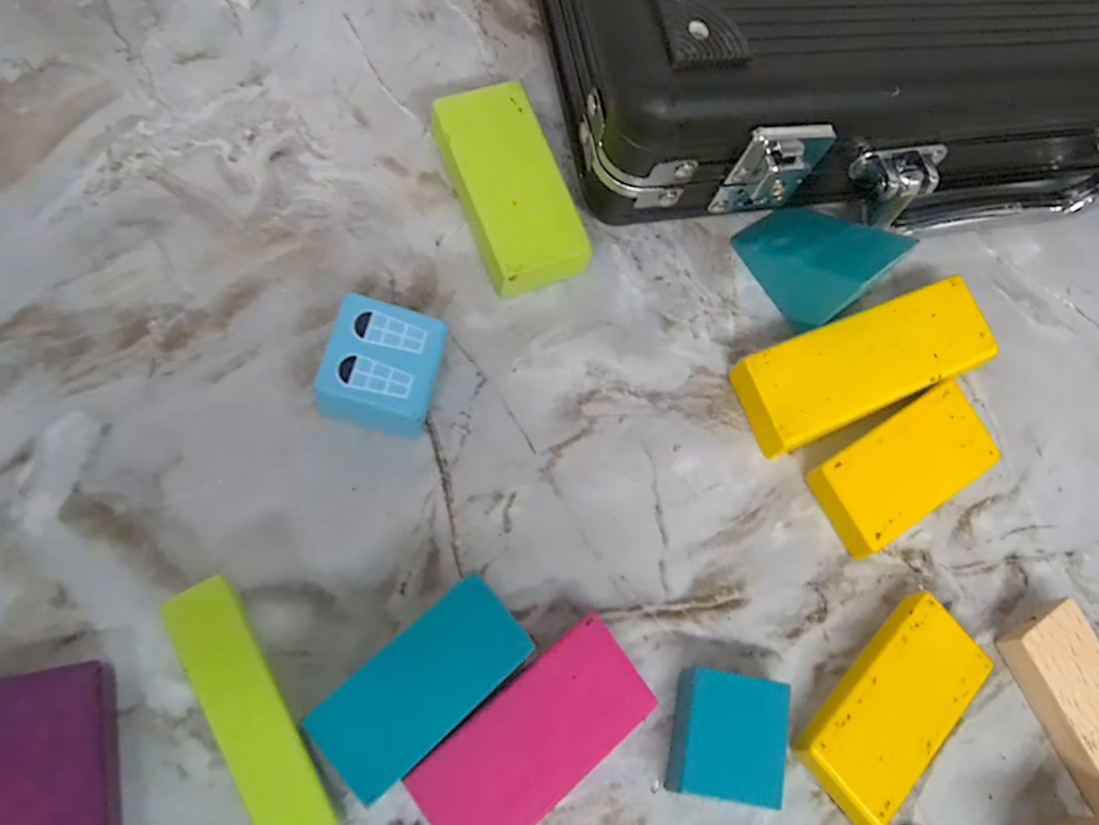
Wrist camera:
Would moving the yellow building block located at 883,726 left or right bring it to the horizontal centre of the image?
left

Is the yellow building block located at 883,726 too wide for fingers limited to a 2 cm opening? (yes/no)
yes

